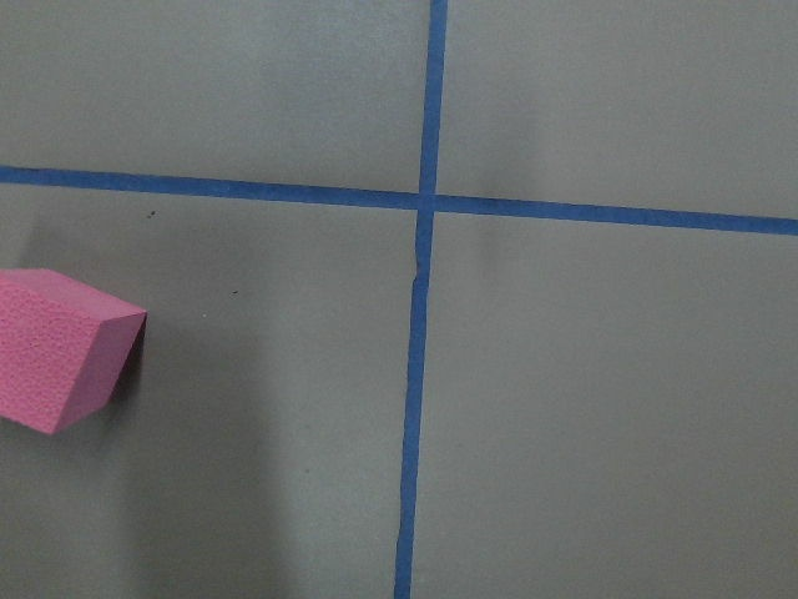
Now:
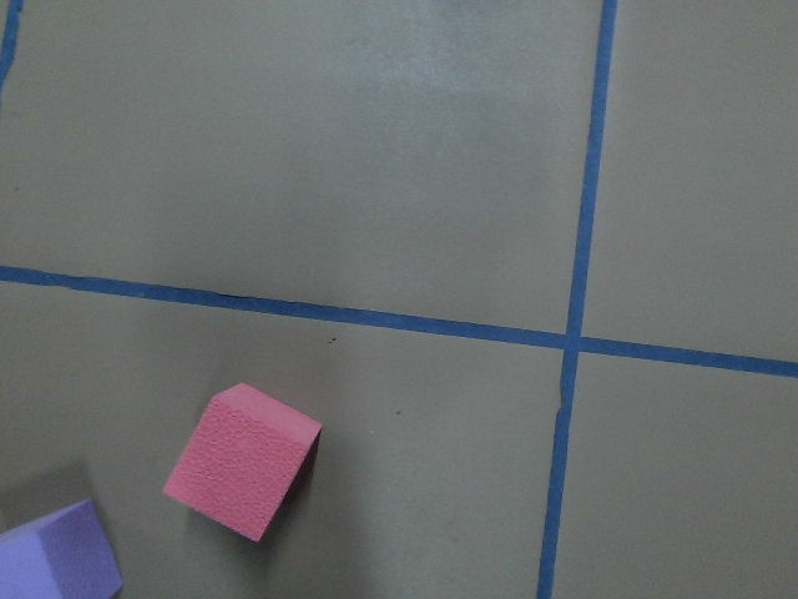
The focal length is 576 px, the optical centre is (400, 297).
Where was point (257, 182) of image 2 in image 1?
[44, 32]
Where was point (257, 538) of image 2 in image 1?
[50, 430]
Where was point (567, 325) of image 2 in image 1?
[420, 183]
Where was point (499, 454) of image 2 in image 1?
[351, 330]
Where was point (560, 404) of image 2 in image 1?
[416, 271]
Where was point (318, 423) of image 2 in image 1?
[138, 308]
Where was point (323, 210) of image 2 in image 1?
[127, 61]
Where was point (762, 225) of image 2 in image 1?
[629, 59]
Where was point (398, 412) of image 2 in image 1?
[234, 291]
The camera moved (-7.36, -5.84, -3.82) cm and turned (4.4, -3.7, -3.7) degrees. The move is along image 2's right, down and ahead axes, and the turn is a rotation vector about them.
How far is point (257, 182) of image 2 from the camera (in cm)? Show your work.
In image 1: (44, 32)
Lens distortion: small
Without the rotation = (44, 32) rotated by (-4.4, 3.7, 3.7) degrees = (119, 72)
Shift in x = 119 - 257 = -138 px
Pixels from centre = 119 - 400 = -281 px
Depth = (focal length · move right - pixels from centre · move ahead) / shift = (576 · (-7.36) - (-281) · (-3.82)) / (-138) = (-4239.36 - 1073.42) / (-138) = -5312.78 / (-138) = 38.5 cm
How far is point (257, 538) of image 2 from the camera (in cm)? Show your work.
In image 1: (50, 430)
Lens distortion: small
Without the rotation = (50, 430) rotated by (-4.4, 3.7, 3.7) degrees = (84, 450)
Shift in x = 84 - 257 = -173 px
Pixels from centre = 84 - 400 = -316 px
Depth = (focal length · move right - pixels from centre · move ahead) / shift = (576 · (-7.36) - (-316) · (-3.82)) / (-173) = (-4239.36 - 1207.12) / (-173) = -5446.48 / (-173) = 31.5 cm
